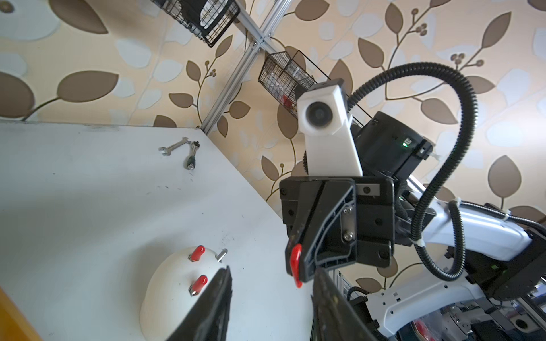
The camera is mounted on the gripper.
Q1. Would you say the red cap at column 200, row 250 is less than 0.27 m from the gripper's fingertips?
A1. Yep

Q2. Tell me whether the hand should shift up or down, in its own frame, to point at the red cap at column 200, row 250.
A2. Down

